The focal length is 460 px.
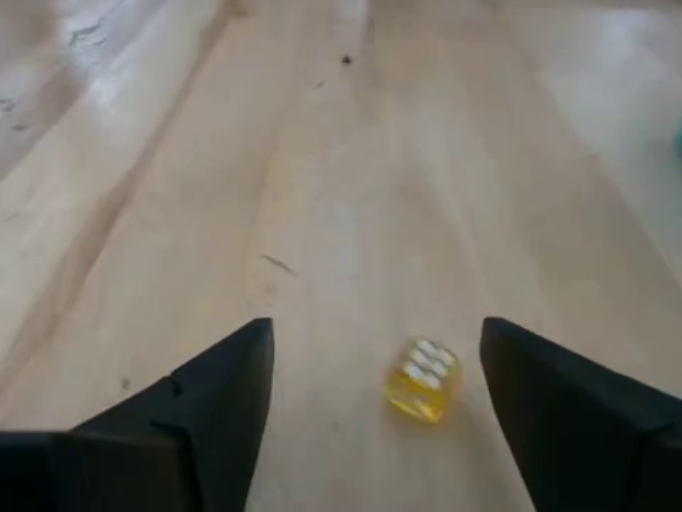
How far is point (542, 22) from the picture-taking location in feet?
1.108

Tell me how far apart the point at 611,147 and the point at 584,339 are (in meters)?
0.122

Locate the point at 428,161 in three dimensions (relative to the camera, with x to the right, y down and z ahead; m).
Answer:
(0.036, -0.039, 0.194)

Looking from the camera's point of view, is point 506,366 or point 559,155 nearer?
point 506,366

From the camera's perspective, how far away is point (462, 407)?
11.4cm

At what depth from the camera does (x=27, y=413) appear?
10.5 centimetres

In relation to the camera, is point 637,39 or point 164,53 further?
point 637,39

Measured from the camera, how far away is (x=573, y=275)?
15.1 cm

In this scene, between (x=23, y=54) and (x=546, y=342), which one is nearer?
(x=546, y=342)

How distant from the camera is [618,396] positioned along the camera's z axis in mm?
68

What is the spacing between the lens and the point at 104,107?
207 millimetres

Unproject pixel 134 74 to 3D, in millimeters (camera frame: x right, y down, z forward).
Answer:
(-104, -91, 232)

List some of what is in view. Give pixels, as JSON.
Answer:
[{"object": "tiny clear yellow die", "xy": [425, 383]}]

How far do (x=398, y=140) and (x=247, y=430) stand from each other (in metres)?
0.152

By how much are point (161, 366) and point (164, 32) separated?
23.4 centimetres

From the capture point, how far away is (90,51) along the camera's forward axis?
0.248 metres

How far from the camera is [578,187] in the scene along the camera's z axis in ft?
0.616

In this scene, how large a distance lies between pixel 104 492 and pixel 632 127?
26.4 centimetres
